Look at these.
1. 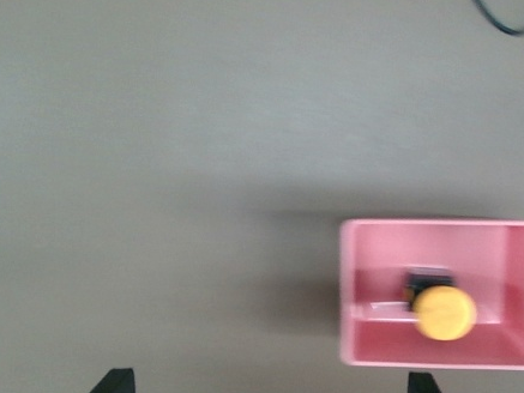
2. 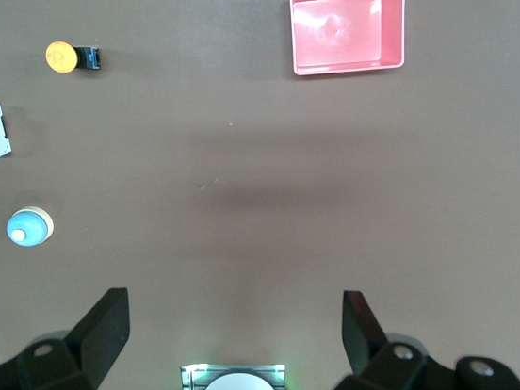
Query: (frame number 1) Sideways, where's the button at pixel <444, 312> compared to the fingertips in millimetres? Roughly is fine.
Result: right 109
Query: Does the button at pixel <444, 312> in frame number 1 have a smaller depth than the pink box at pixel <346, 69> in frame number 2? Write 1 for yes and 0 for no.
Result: 1
